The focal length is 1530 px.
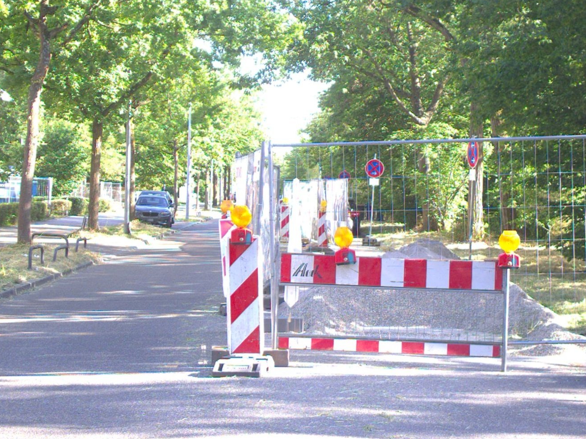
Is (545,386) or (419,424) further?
(545,386)

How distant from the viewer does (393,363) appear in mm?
14129

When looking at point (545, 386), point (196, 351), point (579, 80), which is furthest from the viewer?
point (579, 80)

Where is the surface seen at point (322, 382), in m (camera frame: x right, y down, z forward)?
(0.24, 1.33, 12.61)

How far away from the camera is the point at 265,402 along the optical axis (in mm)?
11227

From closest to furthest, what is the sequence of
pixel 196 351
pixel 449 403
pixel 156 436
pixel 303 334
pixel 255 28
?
pixel 156 436 < pixel 449 403 < pixel 196 351 < pixel 303 334 < pixel 255 28

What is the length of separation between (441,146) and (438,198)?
2420 mm

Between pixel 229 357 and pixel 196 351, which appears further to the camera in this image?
pixel 196 351

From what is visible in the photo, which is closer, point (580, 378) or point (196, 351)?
point (580, 378)

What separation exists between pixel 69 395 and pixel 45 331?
5.91 m

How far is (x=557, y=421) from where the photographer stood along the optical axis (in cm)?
1069

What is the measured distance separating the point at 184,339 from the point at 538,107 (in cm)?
1615

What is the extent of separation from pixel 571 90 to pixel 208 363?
48.8ft

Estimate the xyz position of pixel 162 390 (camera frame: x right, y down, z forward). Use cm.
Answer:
(-105, 136, 1224)

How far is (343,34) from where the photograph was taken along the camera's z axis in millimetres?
51668

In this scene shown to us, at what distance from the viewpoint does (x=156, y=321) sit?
18.8 metres

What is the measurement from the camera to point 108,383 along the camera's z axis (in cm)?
1261

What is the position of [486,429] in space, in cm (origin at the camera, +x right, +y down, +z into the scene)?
(129, 140, 1028)

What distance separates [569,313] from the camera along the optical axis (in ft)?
61.5

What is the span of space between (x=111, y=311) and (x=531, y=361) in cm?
756

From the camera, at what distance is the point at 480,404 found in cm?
1146

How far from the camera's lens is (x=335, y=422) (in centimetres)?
1041

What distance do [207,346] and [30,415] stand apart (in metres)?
4.94
